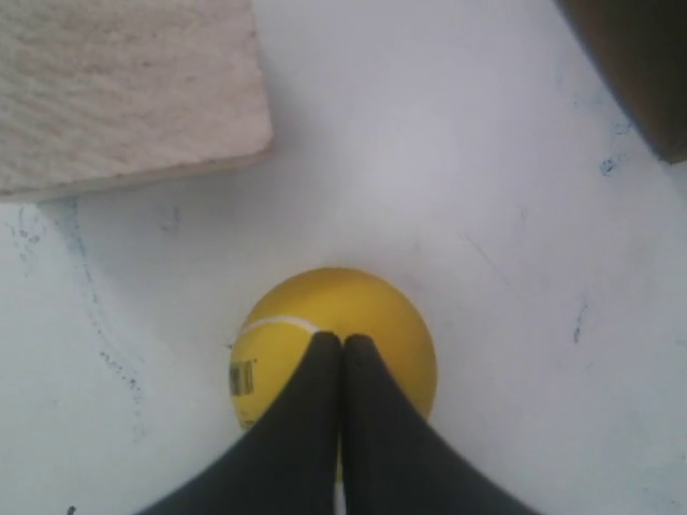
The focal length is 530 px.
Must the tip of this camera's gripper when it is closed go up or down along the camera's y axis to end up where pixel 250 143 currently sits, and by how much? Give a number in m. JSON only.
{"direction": "up", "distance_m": 0.051}

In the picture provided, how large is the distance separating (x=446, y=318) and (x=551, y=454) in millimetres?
76

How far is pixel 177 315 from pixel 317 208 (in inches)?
2.25

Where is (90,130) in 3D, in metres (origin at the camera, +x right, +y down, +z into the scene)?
(-0.048, -0.020, 0.103)

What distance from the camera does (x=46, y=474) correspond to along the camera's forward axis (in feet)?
0.523

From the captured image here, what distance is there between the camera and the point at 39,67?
0.099 meters

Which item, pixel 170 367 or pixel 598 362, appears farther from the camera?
pixel 598 362

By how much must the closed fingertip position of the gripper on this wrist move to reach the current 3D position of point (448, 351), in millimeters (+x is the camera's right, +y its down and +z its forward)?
(40, 12, 79)

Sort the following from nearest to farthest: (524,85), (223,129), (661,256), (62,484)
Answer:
(223,129) → (62,484) → (524,85) → (661,256)

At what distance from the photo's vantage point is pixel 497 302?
0.671 feet

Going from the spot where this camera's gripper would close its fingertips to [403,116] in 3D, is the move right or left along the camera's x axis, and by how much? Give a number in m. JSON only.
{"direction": "right", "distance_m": 0.022}

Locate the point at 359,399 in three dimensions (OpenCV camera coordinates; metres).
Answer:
(0.003, 0.028, 0.088)

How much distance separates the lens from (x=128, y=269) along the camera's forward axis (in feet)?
0.536

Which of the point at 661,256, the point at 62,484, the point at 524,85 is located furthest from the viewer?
the point at 661,256

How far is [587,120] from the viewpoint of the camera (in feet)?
0.697

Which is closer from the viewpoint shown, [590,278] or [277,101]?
[277,101]

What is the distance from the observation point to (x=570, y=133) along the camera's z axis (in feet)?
0.691

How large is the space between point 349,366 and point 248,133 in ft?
0.171

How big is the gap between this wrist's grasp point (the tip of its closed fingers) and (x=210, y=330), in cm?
6.7

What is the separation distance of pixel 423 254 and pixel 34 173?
129 mm

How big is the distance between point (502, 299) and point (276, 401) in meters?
0.139

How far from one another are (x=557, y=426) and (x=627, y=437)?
0.037 m

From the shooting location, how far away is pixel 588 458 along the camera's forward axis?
0.729 feet

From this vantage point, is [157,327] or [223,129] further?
[157,327]

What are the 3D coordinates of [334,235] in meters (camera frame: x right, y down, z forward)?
(-0.003, 0.000, 0.183)

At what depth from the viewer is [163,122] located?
0.106 metres

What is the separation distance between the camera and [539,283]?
0.210 metres
